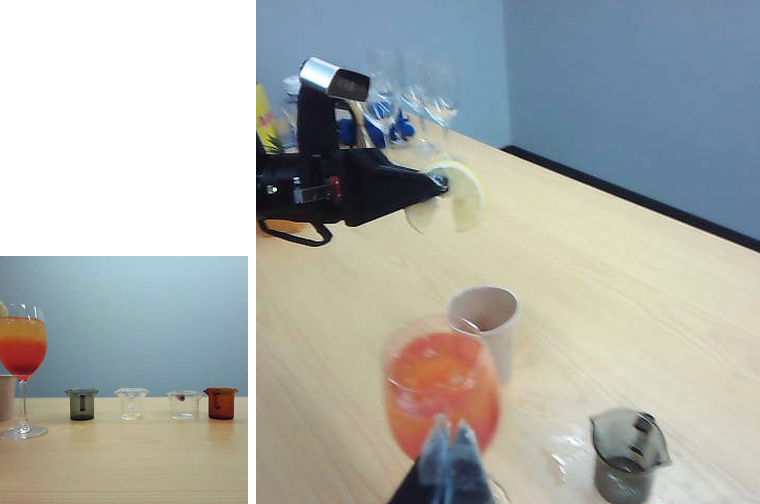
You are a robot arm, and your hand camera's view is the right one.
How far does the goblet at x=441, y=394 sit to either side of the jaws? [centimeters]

Left 2.7 centimeters.

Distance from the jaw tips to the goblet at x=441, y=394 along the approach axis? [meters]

Approximately 0.136 meters.

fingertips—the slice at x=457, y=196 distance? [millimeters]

Approximately 309 millimeters.

